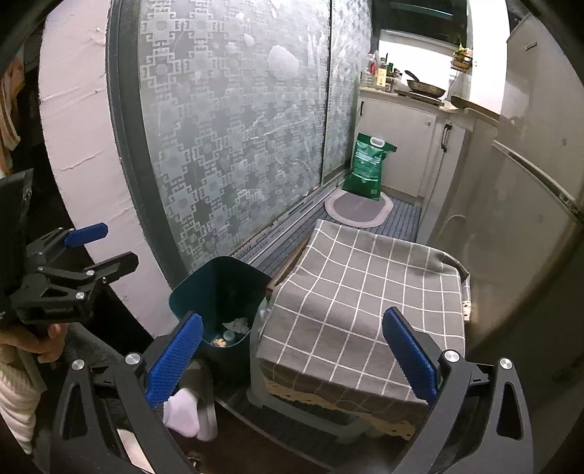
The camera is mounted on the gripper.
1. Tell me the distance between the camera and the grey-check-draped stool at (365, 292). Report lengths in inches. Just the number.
12
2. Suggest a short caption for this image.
Gripper facing a cloth-draped surface
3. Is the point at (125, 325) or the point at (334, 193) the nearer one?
point at (125, 325)
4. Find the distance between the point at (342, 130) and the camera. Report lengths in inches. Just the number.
52
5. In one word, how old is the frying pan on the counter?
Unknown
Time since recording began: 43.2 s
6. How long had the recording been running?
43.2 seconds
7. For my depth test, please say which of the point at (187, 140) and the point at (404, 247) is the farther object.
point at (187, 140)
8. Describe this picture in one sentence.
A gripper with blue-padded fingers points toward a low surface draped in checked cloth, beside an open dark bin, with a kitchen counter in the background.
